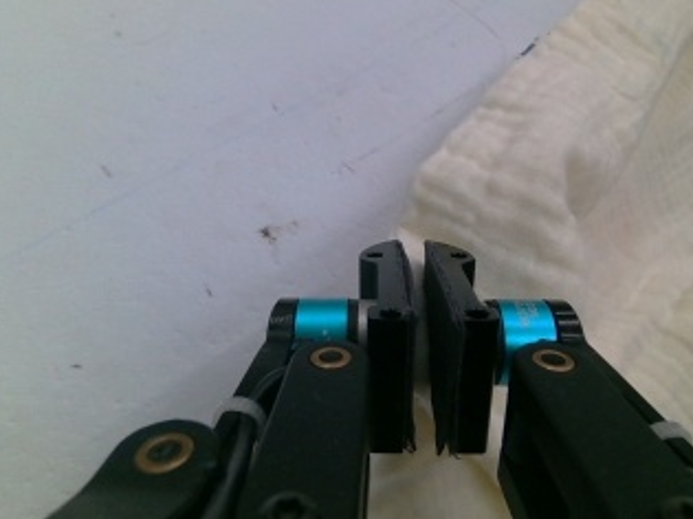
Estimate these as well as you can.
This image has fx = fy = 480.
Report the depth value at the surface at (x=487, y=192). Answer in millimetres. Leave out the unit.
=> 136
Compare the depth of the surface at (x=229, y=53) and the surface at (x=82, y=249). Which is farther?
=> surface at (x=229, y=53)
How far back from the lens is the surface at (x=359, y=388)? Answer in millimetres. Leave out the unit.
=> 64
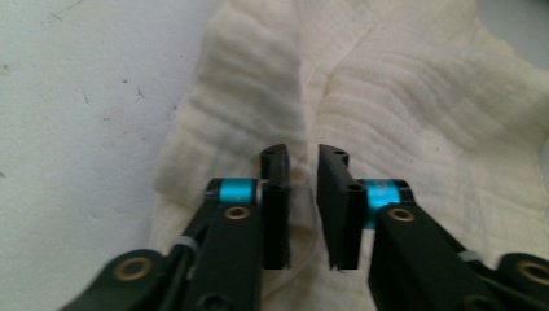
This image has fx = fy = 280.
Report the depth value at the surface at (x=148, y=34). Answer in millimetres. Leave out the unit.
=> 135
Compare the depth of the surface at (x=207, y=236) and the surface at (x=438, y=123). Which is farther?
=> surface at (x=438, y=123)
How far back from the lens is the surface at (x=21, y=27)? Answer in millimetres. Leave out the unit.
=> 123
